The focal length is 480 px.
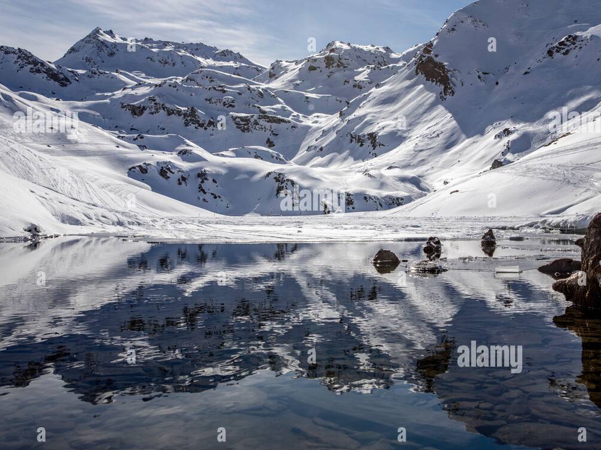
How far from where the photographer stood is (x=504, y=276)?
75.8 ft

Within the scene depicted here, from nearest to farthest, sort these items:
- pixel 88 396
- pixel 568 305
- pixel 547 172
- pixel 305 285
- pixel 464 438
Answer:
pixel 464 438 < pixel 88 396 < pixel 568 305 < pixel 305 285 < pixel 547 172

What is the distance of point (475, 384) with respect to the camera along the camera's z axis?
9.19 meters

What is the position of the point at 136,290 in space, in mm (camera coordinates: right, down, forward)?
(-6900, 2784, 20253)

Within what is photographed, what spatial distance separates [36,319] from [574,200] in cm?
6318

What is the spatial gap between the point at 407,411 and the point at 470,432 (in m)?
1.16

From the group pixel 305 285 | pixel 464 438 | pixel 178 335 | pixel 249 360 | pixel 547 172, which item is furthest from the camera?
pixel 547 172

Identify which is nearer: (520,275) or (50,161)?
(520,275)

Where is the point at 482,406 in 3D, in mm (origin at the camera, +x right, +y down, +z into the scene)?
(3164, 3164, 8174)

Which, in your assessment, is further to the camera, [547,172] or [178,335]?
[547,172]

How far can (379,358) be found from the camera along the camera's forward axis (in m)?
11.1

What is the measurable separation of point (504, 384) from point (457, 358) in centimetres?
177

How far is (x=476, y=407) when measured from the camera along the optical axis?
8161 millimetres

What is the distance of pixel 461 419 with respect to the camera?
769cm

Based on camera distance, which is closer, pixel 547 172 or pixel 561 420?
pixel 561 420

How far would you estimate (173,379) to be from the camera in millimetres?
9814

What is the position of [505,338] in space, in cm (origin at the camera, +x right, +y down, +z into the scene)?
(543, 300, 1242)

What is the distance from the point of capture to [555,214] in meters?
59.5

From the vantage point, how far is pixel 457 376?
9.68 meters

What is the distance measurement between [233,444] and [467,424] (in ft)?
12.0

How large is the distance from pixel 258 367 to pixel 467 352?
16.4 ft

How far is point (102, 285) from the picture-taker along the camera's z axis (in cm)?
2157

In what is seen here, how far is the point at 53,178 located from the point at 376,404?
70.1 m
